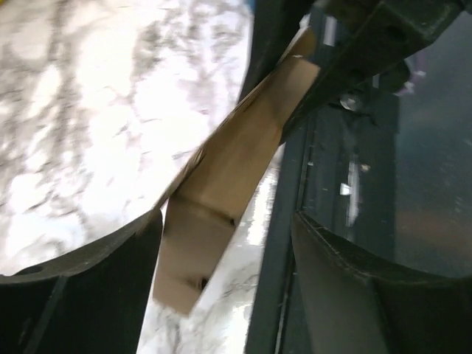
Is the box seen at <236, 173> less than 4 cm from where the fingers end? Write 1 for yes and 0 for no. 1
